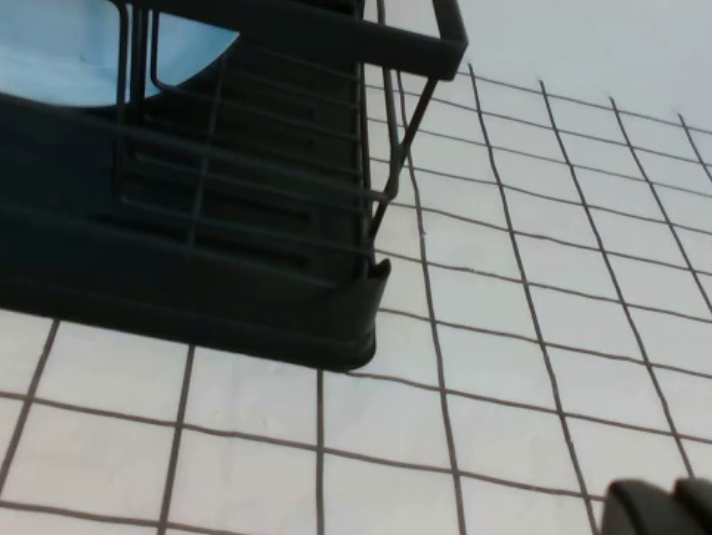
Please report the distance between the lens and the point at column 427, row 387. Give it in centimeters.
From the look of it, the point at column 427, row 387 is 32.0 centimetres from the camera.

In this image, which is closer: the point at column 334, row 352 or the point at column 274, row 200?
In this photo, of the point at column 334, row 352 and the point at column 274, row 200, the one closer to the camera is the point at column 334, row 352.

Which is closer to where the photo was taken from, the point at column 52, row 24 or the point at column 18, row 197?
Of the point at column 52, row 24 and the point at column 18, row 197, nearest the camera position is the point at column 18, row 197.

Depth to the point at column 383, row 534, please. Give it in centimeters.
The z-distance from the camera to the point at column 383, row 534 is 26.8 centimetres.

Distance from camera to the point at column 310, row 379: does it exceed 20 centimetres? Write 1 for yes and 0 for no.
1

